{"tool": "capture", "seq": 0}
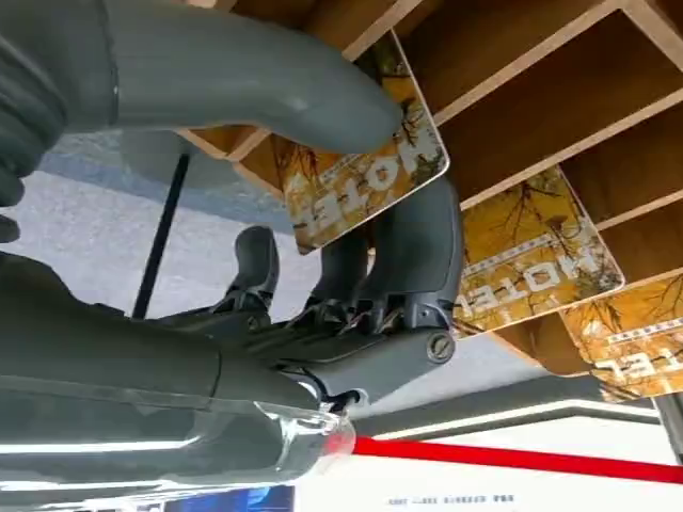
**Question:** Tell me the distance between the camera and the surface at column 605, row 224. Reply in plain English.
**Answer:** Seen from the camera, the surface at column 605, row 224 lies at a depth of 135 mm.

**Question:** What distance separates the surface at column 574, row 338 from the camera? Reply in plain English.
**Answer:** From where the picture was taken, the surface at column 574, row 338 is about 171 mm away.

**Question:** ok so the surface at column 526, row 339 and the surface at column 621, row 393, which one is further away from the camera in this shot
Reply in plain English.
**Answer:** Of the surface at column 526, row 339 and the surface at column 621, row 393, the one with the larger depth is the surface at column 526, row 339.

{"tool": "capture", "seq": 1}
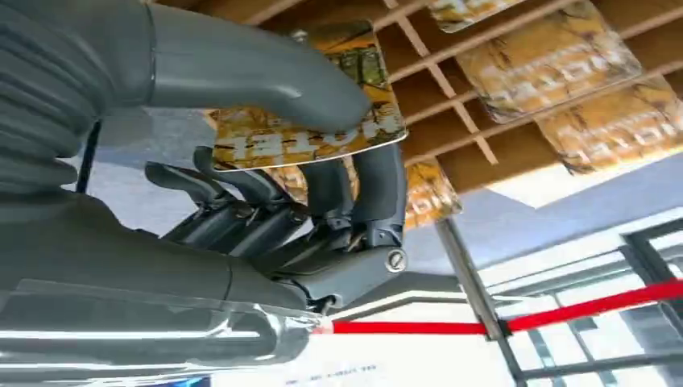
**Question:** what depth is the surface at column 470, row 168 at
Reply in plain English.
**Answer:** The surface at column 470, row 168 is at a depth of 219 mm.

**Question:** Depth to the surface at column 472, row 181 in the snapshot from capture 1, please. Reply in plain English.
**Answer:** The estimated depth of the surface at column 472, row 181 in the snapshot from capture 1 from the camera is 217 mm.

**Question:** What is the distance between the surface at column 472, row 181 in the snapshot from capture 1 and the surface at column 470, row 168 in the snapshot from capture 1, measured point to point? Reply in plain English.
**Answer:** The segment joining the surface at column 472, row 181 in the snapshot from capture 1 and the surface at column 470, row 168 in the snapshot from capture 1 has a length of 8 mm.

